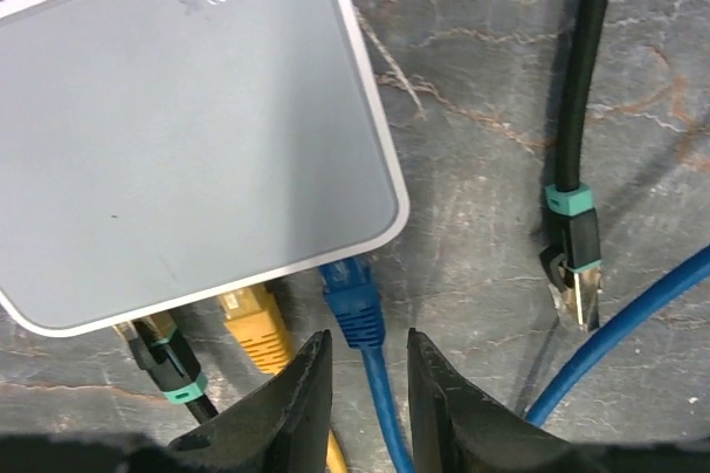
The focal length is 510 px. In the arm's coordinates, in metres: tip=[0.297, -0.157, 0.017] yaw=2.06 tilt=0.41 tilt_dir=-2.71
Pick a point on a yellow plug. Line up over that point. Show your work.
Yellow plug: pixel (253, 316)
Spot straight below the gripper: (369, 343)
Error right in the image ≈ -0.032 m
Error up in the image ≈ 0.012 m
Image right, in the arm's axes = (cos(yaw), sin(yaw)) = (cos(2.06), sin(2.06)) = (-0.470, 0.883)
Image up, in the arm's axes = (-sin(yaw), cos(yaw)) = (-0.883, -0.470)
Move = error right × image right + error up × image up = -0.032 × (-0.470, 0.883) + 0.012 × (-0.883, -0.470) = (0.004, -0.034) m
New position = tip + move = (0.297, -0.157) + (0.004, -0.034) = (0.301, -0.191) m
Distance to move = √(0.004² + (-0.034)²) = 0.034 m
Lined up before moving (within 0.02 m)? 0.034 ≥ 0.02, so no
